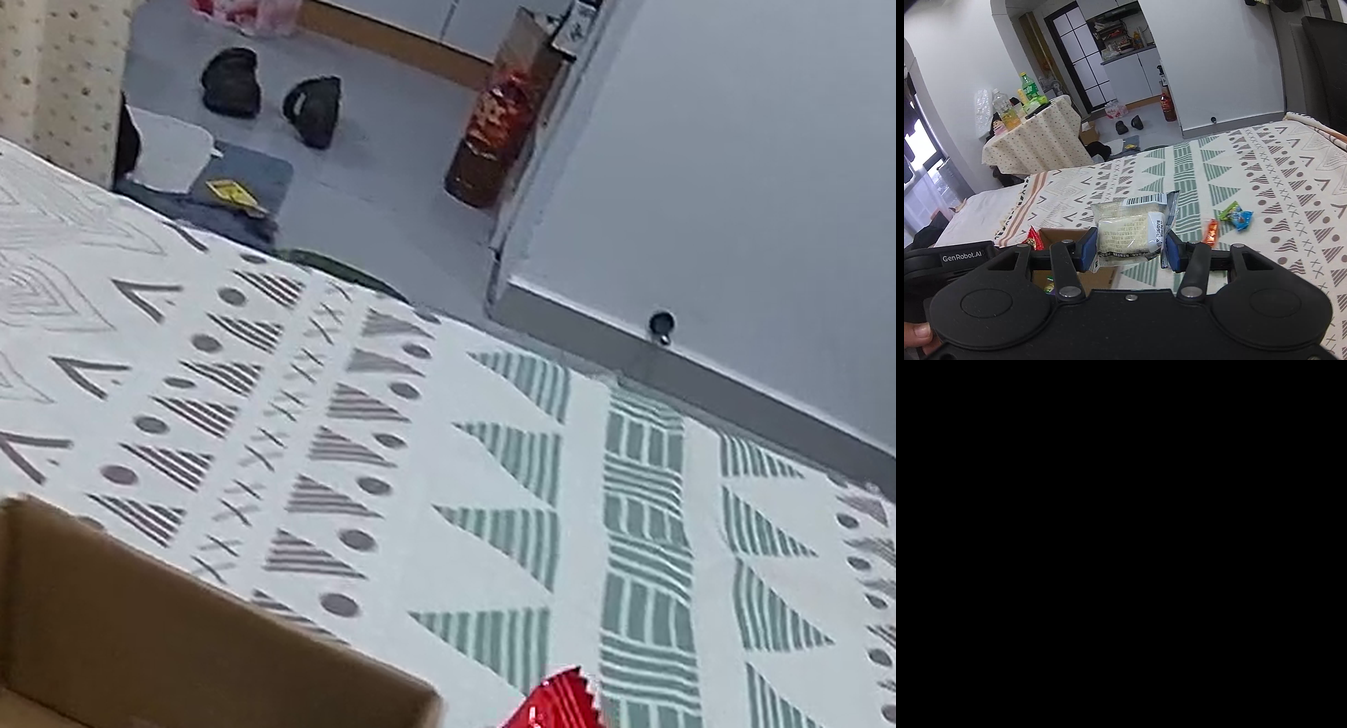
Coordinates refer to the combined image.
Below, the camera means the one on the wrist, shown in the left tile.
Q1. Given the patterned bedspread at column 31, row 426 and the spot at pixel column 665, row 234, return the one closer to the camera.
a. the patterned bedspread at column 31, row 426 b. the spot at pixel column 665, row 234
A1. a.

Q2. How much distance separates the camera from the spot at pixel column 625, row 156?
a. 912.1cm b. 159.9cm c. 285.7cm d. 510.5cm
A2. b.

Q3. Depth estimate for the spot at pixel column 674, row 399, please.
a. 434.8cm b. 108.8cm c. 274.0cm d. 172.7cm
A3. d.

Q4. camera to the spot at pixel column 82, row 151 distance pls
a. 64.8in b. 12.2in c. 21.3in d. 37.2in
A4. d.

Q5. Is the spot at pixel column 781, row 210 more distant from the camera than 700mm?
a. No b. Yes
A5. b.

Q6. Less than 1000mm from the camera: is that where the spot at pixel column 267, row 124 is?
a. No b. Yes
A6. a.

